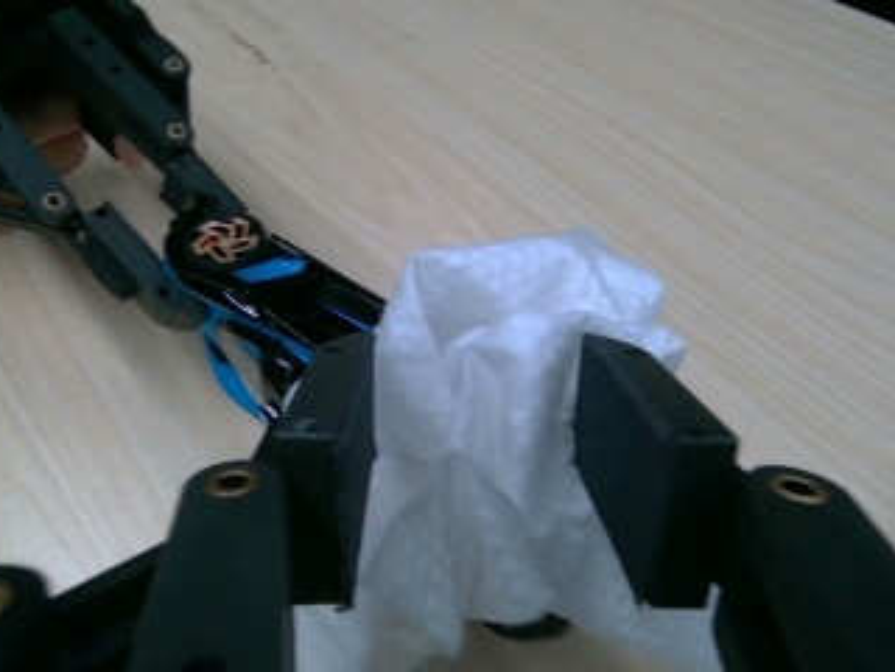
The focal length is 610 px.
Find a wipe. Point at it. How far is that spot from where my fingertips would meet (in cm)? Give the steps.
Where the fingertips would meet: pixel (464, 371), depth ≈ 11.2 cm
Wipe: pixel (485, 550), depth ≈ 10.0 cm
Ahead = object depth - fingertip depth = 10.0 - 11.2 = -1.2 cm
Right of the fingertips ≈ 0.3 cm
Down from the fingertips ≈ 2.9 cm
Distance = sqrt(ahead^2 + right^2 + down^2) = sqrt((-1.2)^2 + 0.3^2 + 2.9^2) = 3.2 cm
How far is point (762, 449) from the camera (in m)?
0.197
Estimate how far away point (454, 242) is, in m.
0.254
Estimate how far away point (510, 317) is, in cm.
10.9
